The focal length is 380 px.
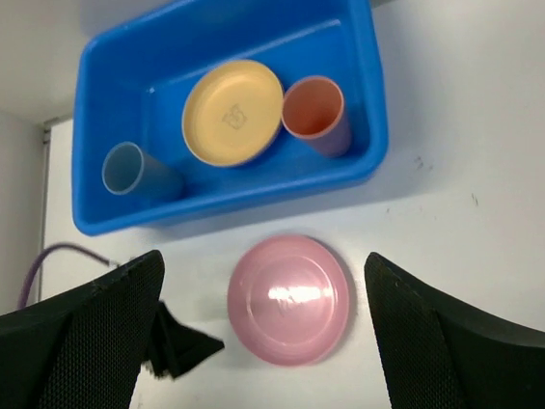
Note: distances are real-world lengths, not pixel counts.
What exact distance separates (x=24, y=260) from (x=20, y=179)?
0.19 meters

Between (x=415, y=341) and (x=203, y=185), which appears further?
(x=203, y=185)

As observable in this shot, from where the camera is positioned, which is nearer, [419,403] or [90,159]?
[419,403]

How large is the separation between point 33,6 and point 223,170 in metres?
0.41

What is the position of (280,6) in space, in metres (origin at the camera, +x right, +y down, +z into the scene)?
(0.013, -0.333, 0.639)

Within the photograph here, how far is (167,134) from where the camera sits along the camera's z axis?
766 millimetres

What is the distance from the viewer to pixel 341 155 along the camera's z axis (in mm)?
606

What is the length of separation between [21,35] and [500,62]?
2.636ft

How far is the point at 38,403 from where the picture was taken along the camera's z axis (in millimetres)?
72

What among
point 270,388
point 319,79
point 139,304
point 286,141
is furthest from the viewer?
point 286,141

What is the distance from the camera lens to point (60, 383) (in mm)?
79

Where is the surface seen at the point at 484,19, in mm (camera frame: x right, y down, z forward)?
(322, -281, 569)

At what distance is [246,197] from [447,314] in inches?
16.77

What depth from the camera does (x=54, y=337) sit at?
0.253 ft

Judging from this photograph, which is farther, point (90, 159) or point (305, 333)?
point (90, 159)

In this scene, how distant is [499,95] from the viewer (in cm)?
53.7

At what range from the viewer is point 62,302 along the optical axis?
0.09m

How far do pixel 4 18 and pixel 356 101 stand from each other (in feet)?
2.00

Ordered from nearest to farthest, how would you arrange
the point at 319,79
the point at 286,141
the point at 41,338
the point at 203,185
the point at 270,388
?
the point at 41,338 < the point at 319,79 < the point at 270,388 < the point at 286,141 < the point at 203,185

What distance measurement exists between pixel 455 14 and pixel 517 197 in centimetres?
30.3

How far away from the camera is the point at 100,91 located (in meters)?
0.71

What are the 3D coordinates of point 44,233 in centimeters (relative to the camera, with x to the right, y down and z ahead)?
(-51.8, 6.7, 86.1)

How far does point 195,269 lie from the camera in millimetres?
677
